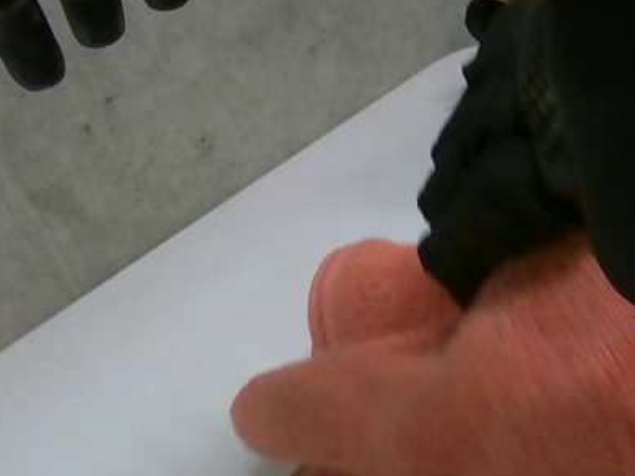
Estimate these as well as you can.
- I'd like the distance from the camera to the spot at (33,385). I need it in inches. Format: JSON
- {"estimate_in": 20.6}
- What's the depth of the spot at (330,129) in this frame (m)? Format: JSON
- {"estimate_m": 0.858}
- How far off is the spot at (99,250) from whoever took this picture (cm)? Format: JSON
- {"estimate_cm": 68.8}
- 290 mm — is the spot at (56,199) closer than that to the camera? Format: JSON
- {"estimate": false}
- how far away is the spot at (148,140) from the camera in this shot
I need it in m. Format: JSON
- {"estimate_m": 0.709}
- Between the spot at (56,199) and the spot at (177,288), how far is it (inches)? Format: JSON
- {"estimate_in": 7.3}
